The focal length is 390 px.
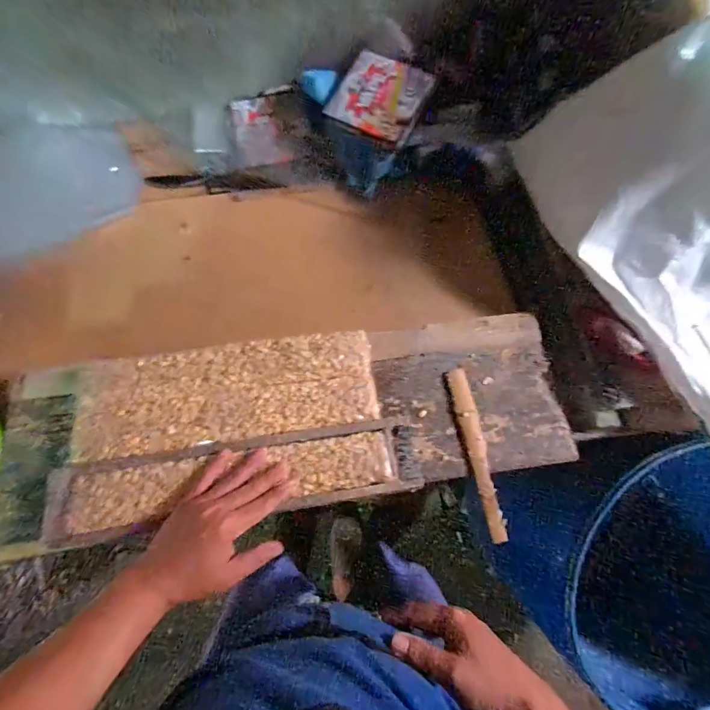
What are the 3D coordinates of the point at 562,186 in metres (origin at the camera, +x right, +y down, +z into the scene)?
(0.306, -0.248, 0.572)

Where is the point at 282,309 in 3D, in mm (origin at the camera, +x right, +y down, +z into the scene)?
(-124, -78, 665)

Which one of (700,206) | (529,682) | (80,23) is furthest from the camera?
(80,23)

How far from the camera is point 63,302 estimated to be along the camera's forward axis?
1.918ft

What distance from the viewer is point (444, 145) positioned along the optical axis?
0.646 metres

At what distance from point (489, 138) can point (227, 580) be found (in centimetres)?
70.7

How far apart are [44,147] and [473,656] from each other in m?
1.036

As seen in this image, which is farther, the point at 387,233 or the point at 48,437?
the point at 387,233

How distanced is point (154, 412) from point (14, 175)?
0.645m

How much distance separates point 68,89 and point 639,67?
2.890ft

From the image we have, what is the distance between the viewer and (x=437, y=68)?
61.8 cm

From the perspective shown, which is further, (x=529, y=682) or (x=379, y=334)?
(x=379, y=334)

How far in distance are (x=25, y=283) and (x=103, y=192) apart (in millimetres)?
346

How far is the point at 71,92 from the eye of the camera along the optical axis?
67.9cm

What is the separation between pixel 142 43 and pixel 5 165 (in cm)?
35.2

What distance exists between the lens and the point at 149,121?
2.453ft

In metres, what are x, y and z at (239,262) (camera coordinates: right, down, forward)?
(-0.198, -0.159, 0.663)

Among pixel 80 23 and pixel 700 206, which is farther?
pixel 80 23

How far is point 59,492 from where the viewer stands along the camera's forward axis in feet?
1.437

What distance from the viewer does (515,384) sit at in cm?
55.6

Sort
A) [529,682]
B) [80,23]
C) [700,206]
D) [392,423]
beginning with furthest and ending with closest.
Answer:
1. [80,23]
2. [700,206]
3. [392,423]
4. [529,682]

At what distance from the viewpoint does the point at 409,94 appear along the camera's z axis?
635mm

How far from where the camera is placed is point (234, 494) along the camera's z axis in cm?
42.1
